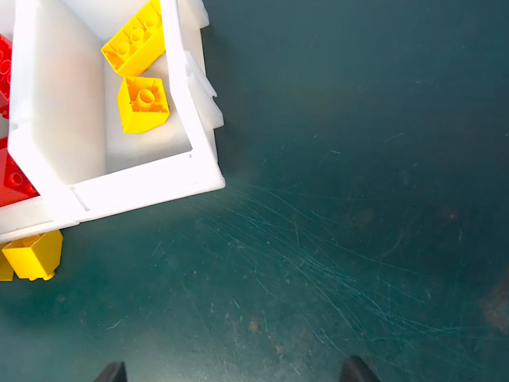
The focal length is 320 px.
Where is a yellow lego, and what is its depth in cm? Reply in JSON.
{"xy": [134, 48], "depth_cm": 27.0}
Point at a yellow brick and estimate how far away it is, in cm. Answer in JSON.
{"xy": [32, 254], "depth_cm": 25.5}
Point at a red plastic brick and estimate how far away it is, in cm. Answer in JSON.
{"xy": [0, 186], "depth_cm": 24.2}
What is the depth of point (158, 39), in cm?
26.4
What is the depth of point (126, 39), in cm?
27.5
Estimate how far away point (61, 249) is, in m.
0.277
